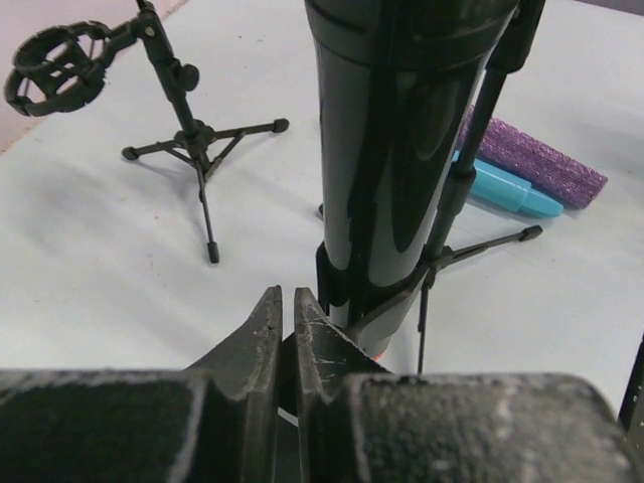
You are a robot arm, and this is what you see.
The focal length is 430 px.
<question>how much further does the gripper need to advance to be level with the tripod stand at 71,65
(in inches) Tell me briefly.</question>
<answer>That'd be 9.3 inches.</answer>
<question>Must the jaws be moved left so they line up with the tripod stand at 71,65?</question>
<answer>Yep</answer>
